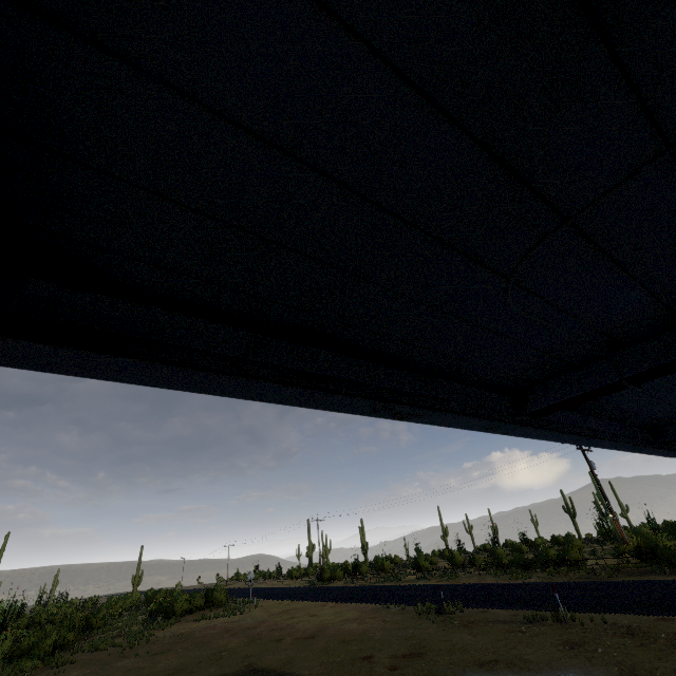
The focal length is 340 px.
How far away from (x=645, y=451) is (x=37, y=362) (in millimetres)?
6512

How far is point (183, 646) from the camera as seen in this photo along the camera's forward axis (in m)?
18.8

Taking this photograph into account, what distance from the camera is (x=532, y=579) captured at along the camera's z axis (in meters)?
23.7

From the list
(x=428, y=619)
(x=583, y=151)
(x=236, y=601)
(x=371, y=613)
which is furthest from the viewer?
(x=236, y=601)

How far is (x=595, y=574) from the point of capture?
70.1 feet

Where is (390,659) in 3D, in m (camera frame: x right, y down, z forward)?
(1.80, 11.08, 11.64)

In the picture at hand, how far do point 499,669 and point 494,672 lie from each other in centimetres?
26

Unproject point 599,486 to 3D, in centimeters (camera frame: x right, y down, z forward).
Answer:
(1940, 1101, 2508)

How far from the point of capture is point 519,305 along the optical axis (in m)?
1.82

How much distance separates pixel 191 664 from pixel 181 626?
14.7m

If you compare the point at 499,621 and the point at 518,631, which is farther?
the point at 499,621

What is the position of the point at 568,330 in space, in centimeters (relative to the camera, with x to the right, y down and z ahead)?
(143, -5, 210)

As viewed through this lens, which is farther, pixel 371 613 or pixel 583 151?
pixel 371 613

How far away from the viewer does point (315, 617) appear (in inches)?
839

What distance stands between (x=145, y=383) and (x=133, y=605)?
64820 millimetres

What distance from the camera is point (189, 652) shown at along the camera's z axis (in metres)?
17.3

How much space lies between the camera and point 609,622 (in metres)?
11.8

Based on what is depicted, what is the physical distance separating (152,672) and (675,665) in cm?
1851

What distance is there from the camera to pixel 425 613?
57.8 feet

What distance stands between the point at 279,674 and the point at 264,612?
18147 mm

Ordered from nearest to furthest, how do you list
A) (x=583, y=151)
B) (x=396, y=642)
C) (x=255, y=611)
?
(x=583, y=151) → (x=396, y=642) → (x=255, y=611)

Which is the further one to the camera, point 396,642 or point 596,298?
point 396,642

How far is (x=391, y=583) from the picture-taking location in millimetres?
34250
